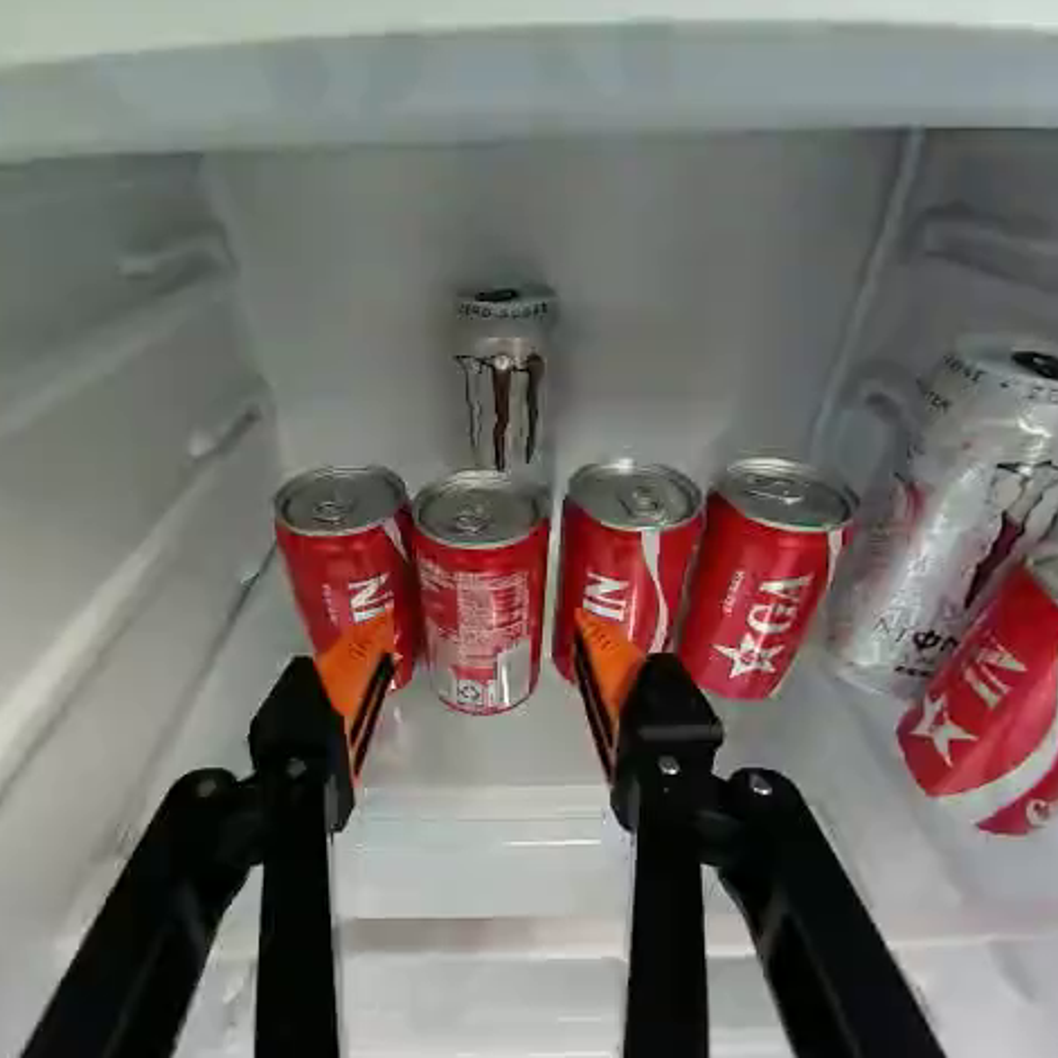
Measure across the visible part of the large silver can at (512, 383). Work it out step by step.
True span ~ 4.6 cm
Edges: (461, 382), (547, 385)
Span in pixels = sqrt((547 - 461)**2 + (385 - 382)**2) = 86 px
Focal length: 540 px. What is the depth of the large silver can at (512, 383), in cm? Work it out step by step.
Distance = focal length * true span / span in pixels = 540 * 4.6 / 86 = 28.9 cm
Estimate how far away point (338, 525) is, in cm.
21.1
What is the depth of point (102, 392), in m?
0.210
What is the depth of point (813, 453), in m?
0.370
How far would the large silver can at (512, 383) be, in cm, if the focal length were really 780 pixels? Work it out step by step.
Distance = focal length * true span / span in pixels = 780 * 4.6 / 86 = 41.7 cm
